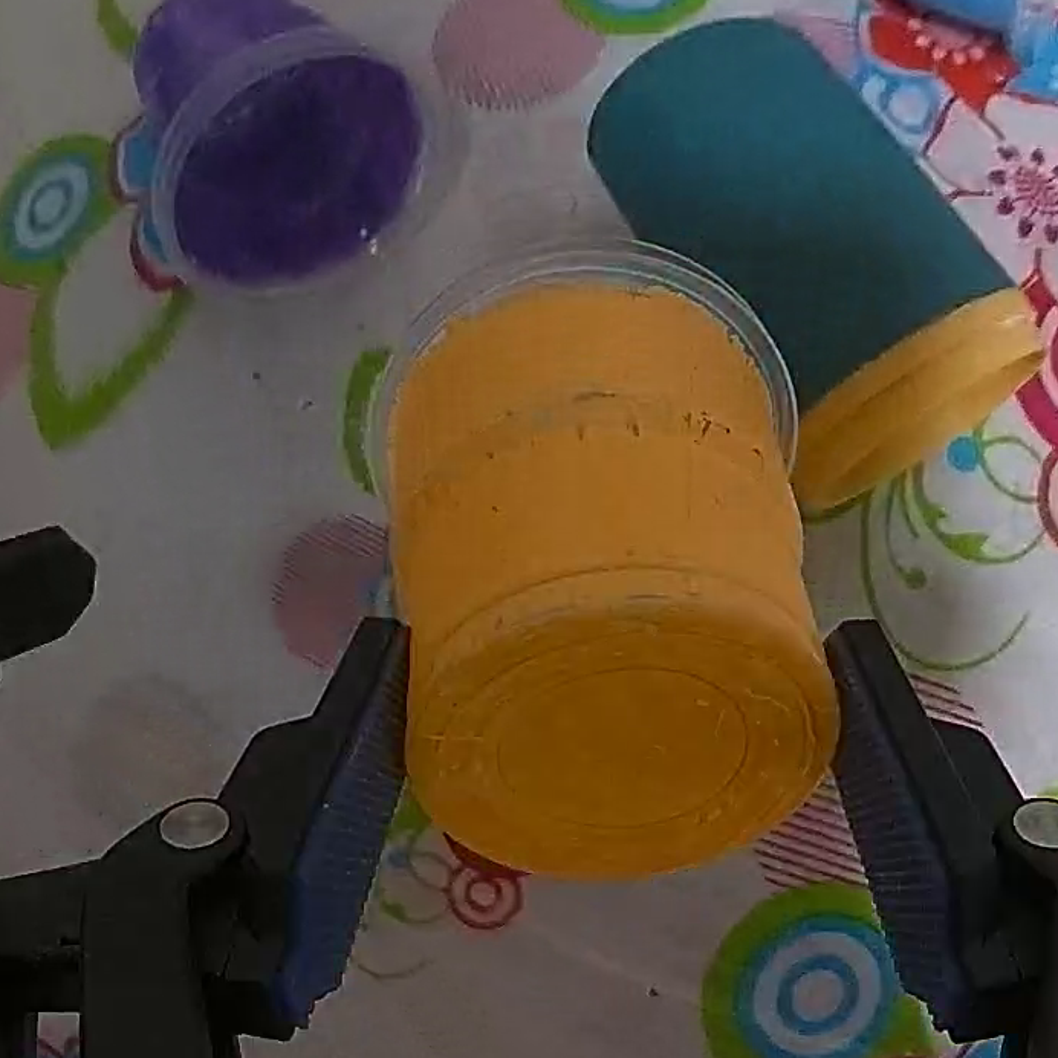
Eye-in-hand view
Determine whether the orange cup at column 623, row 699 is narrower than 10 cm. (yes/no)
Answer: yes
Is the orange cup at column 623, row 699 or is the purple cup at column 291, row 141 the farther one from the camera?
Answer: the purple cup
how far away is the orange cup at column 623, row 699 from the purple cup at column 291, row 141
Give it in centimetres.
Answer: 17.3 cm
